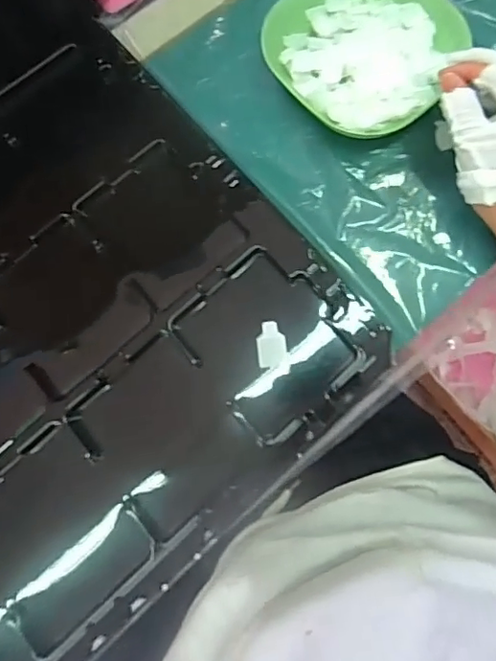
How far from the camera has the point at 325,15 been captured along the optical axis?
0.407 m

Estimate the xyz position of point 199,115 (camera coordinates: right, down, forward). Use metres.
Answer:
(-0.037, -0.168, 0.411)

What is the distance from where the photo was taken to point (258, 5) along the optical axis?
42.7 centimetres

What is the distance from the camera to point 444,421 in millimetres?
1060

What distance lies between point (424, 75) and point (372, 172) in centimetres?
8.5

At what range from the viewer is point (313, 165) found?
0.401 metres

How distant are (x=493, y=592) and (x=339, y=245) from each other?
251mm

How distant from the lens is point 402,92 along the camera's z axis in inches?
15.17

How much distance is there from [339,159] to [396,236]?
0.073 m

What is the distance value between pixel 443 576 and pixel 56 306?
1.398 ft

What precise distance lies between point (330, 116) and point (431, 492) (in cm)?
31.0

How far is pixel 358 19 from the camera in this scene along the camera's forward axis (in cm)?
40.7

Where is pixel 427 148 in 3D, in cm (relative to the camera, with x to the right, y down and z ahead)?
(14.0, -14.2, 40.2)

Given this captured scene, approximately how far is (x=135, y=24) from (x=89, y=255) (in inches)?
9.92

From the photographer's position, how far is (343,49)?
0.402 m

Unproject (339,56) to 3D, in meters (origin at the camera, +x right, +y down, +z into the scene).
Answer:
(0.073, -0.217, 0.402)

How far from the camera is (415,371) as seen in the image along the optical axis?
398 millimetres

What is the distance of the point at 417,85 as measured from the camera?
1.262 ft
